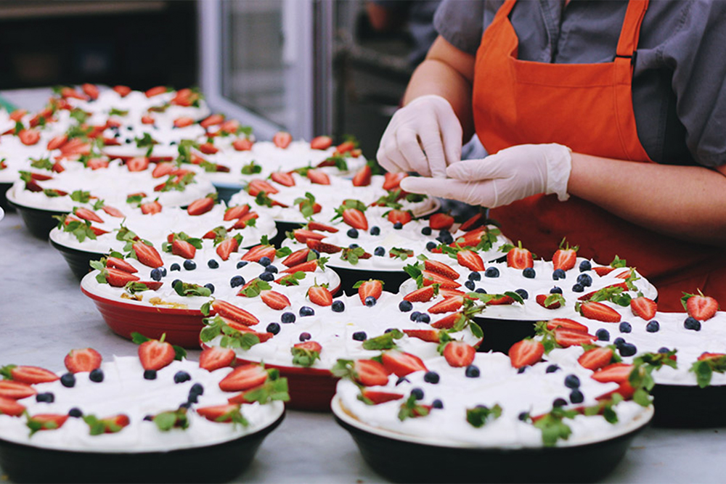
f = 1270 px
Depth difference? the spot at pixel (681, 46) vs. the sliced strawberry near (243, 378).

~0.27 m

Depth difference? the white latex glove near (501, 177) vs. the spot at pixel (494, 317).

~0.22 m

Depth difference? the spot at pixel (610, 103) vs. the spot at pixel (494, 302).

~0.19 m

Judging from the image, how far is the white latex glove near (501, 177) from the sliced strawberry near (243, 378)?

~0.49 m

